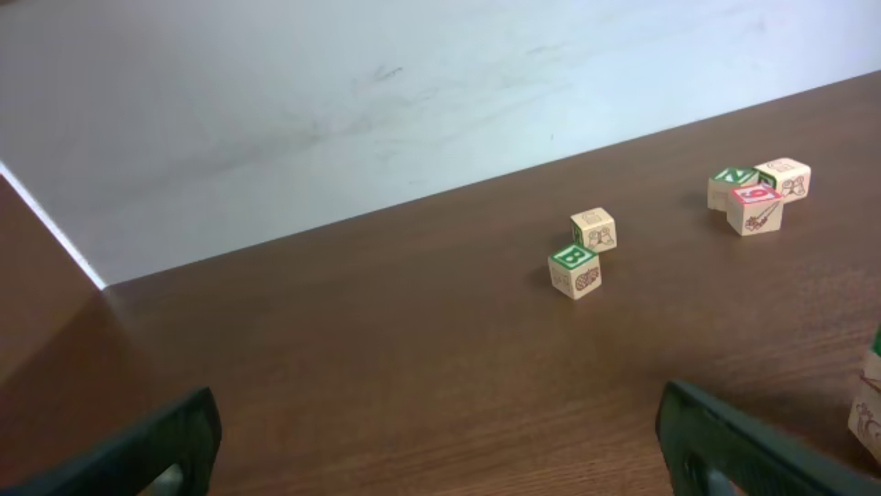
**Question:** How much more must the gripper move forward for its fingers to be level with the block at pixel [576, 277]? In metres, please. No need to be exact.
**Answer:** 0.24 meters.

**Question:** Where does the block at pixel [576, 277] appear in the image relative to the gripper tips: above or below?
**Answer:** Above.

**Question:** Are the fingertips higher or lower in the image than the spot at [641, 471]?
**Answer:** Higher.

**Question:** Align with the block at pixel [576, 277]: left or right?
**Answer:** Right.

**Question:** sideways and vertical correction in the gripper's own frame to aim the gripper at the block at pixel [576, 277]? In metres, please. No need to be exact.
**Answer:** Right 0.11 meters; down 0.10 meters.

